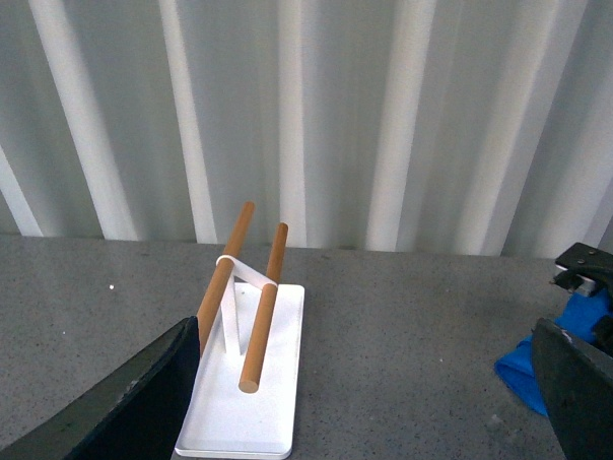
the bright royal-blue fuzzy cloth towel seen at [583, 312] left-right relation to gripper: right
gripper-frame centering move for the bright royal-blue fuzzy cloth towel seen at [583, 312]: right: 21.7 cm and down: 15.2 cm
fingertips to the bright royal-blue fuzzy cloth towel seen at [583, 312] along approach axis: 19.8 cm
